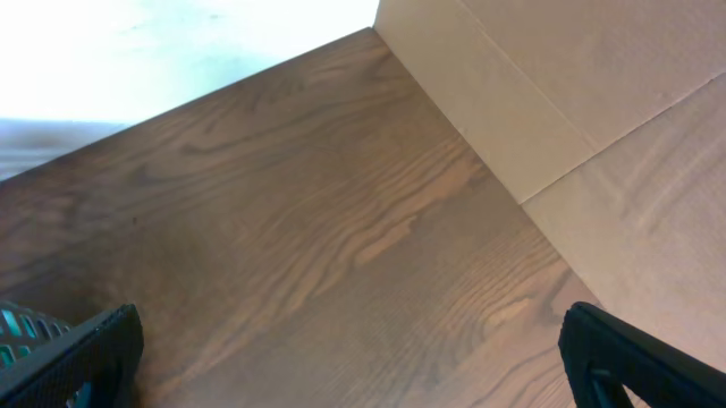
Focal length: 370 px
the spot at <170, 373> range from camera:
43.3 cm
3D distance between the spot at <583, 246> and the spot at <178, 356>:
55.6 cm
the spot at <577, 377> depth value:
9.0 cm
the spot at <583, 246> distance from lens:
51.8 cm
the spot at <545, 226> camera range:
56.2 cm
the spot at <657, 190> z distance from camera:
39.7 cm
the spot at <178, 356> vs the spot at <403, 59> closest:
The spot at <178, 356>
